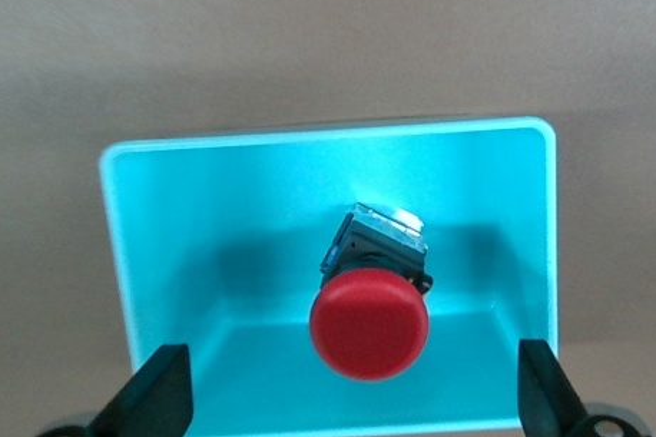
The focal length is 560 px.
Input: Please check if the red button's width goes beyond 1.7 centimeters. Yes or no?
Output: Yes
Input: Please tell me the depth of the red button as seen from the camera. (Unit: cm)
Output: 17.2
